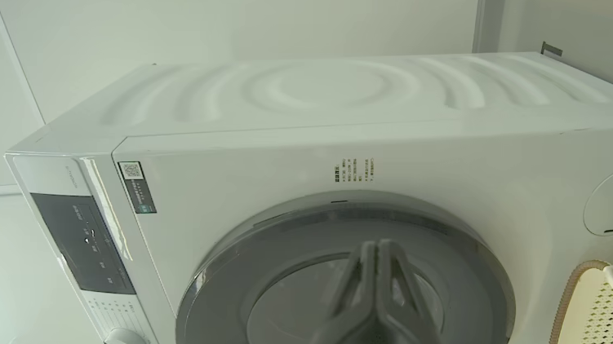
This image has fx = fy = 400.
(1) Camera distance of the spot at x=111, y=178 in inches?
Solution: 18.0
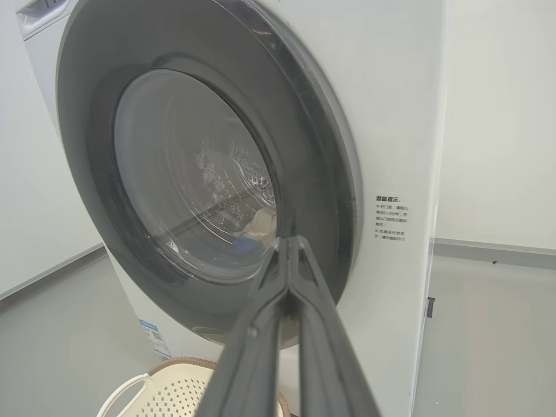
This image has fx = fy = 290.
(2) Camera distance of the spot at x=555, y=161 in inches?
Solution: 27.0
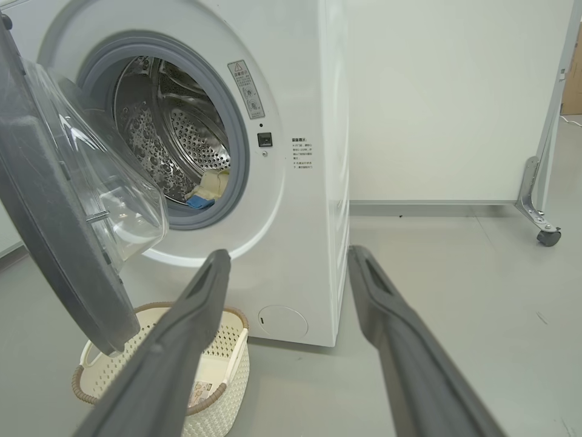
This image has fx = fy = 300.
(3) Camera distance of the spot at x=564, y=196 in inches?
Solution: 46.6
